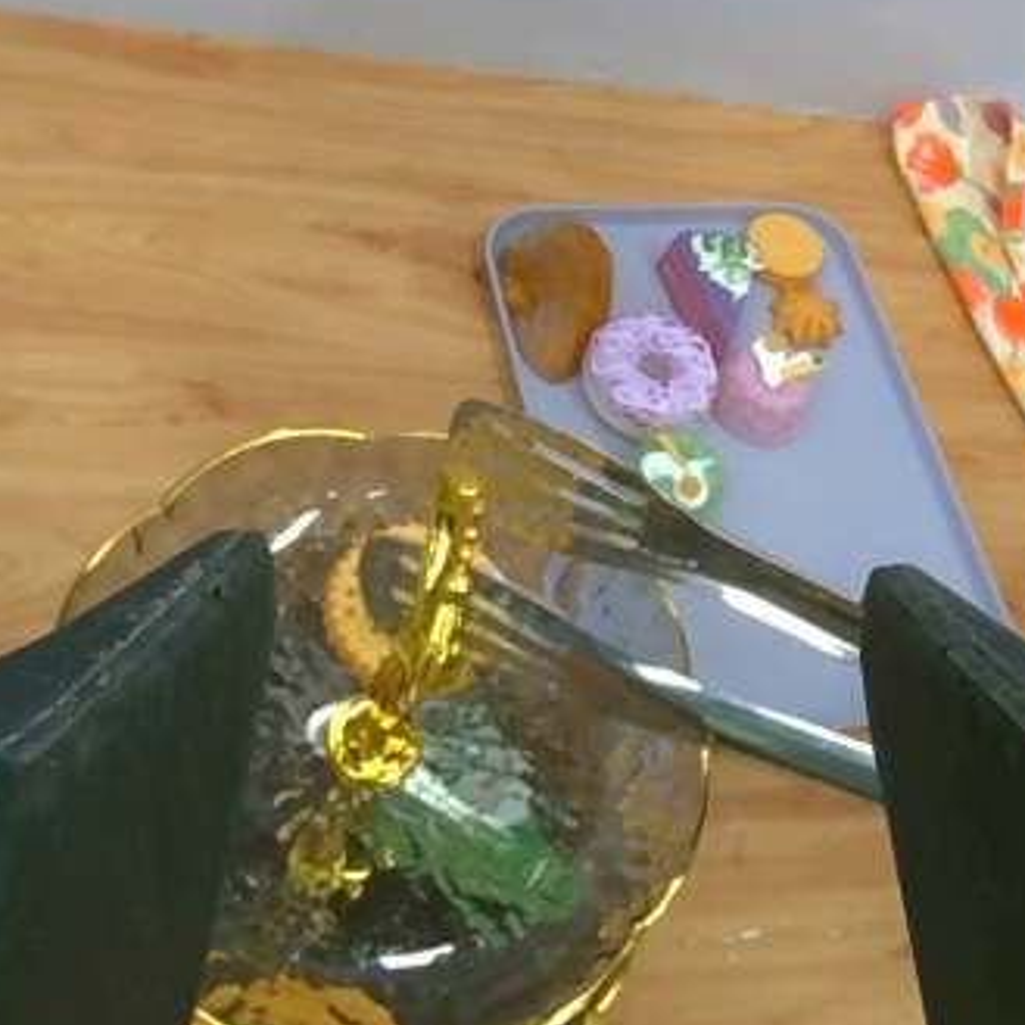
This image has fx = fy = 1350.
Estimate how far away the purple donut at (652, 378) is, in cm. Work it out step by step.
Actual size ≈ 6.7 cm
Opposite edges: (583, 382), (712, 361)
Apparent size = sqrt((712 - 583)^2 + (382 - 361)^2) = 131 px
Distance from the camera = focal length * actual size / apparent size = 1350 * 6.7 / 131 = 69.0 cm
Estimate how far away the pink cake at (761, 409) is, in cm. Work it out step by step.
Actual size ≈ 5.1 cm
Opposite edges: (754, 444), (774, 346)
Apparent size = sqrt((774 - 754)^2 + (444 - 346)^2) = 100 px
Distance from the camera = focal length * actual size / apparent size = 1350 * 5.1 / 100 = 68.8 cm
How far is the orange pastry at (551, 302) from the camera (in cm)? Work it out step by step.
Actual size ≈ 5.4 cm
Opposite edges: (506, 302), (609, 302)
Apparent size = 609 - 506 = 103 px
Distance from the camera = focal length * actual size / apparent size = 1350 * 5.4 / 103 = 70.8 cm
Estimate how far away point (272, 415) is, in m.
0.636
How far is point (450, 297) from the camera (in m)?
0.699
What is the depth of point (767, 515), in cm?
67.5
